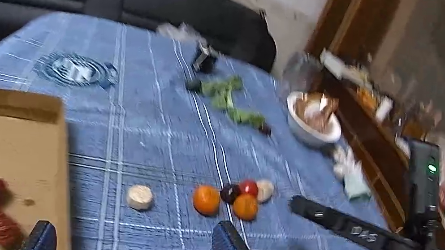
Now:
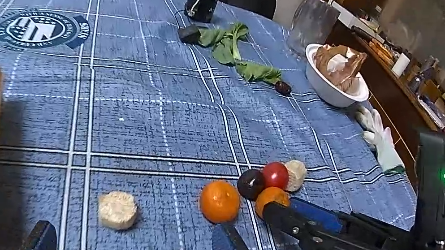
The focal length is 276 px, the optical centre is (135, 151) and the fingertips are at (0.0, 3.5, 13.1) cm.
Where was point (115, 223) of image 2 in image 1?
[139, 204]
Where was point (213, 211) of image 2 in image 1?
[200, 204]
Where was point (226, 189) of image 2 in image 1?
[210, 191]
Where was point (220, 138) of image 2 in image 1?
[210, 161]
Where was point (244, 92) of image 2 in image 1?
[231, 131]
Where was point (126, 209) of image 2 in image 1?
[146, 196]
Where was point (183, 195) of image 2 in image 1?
[182, 194]
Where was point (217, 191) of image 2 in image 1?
[204, 191]
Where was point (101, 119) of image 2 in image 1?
[128, 142]
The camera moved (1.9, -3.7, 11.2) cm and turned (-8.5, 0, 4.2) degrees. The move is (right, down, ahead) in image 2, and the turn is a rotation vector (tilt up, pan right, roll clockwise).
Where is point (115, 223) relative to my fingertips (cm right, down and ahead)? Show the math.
Same point in image 1: (139, 204)
Lens distortion: small
Corrected for the turn = (139, 204) rotated by (8.5, 0, -4.2) degrees = (141, 162)
Parallax in y = 162 - 223 = -61 px
Pixels from centre = 162 - 151 = 11 px
Depth = (focal length · move down - pixels from centre · move ahead) / parallax = (276 · (-3.7) - 11 · 11.2) / (-61) = (-1021.2 - 123.2) / (-61) = -1144.4 / (-61) = 18.8 cm
Right of the camera = (x - centre x) · depth / focal length = (115 - 135) · 18.8 / 276 = -1.4 cm
Down from the camera = (y - centre y) · depth / focal length = (223 - 151) · 18.8 / 276 = 4.9 cm
Offset = (right, down, depth) - fingertips = (-1.4, 4.9, 18.8) - (0.0, 3.5, 13.1) = (-1.4, 1.4, 5.7) cm
Between the fingers? no
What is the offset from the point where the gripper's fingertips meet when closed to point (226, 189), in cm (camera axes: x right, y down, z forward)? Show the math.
Same point in image 1: (210, 191)
Lens distortion: small
Corrected for the turn = (210, 191) rotated by (8.5, 0, -4.2) degrees = (211, 144)
Parallax in y = 144 - 189 = -45 px
Pixels from centre = 144 - 151 = -7 px
Depth = (focal length · move down - pixels from centre · move ahead) / parallax = (276 · (-3.7) - (-7) · 11.2) / (-45) = (-1021.2 - (-78.4)) / (-45) = -942.8 / (-45) = 21.0 cm
Right of the camera ≈ 7.2 cm
Down from the camera ≈ 3.0 cm
Offset = (right, down, depth) - fingertips = (7.2, 3.0, 21.0) - (0.0, 3.5, 13.1) = (7.2, -0.5, 7.9) cm
Between the fingers? no
